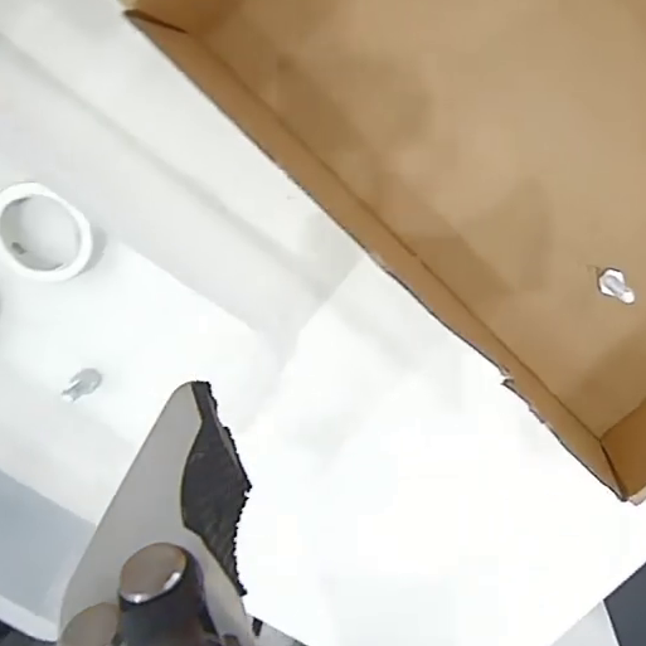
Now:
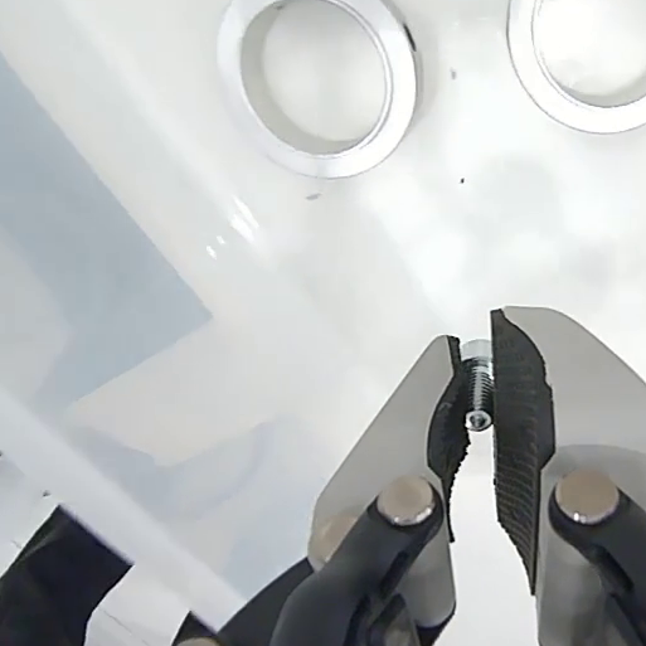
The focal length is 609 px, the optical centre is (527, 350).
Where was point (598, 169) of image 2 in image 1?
[100, 293]
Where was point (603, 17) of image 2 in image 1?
[53, 224]
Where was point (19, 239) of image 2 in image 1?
out of view
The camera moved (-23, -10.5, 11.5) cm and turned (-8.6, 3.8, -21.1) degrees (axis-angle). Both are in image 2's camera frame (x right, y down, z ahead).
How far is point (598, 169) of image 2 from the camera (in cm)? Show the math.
Match in image 1: (100, 293)
Lens distortion: small
Without the rotation = (100, 293) rotated by (8.6, -3.8, 21.1) degrees = (88, 21)
Shift in x = 88 - 598 = -510 px
Pixels from centre = 88 - 527 = -439 px
Depth = (focal length · move right - pixels from centre · move ahead) / shift = (609 · (-23) - (-439) · 11.5) / (-510) = (-14007 - (-5048.5)) / (-510) = -8958.5 / (-510) = 17.6 cm
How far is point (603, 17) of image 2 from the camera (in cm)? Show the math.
Match in image 1: (53, 224)
Lens distortion: too large to triangulate
Estimated depth ≈ 15.4 cm
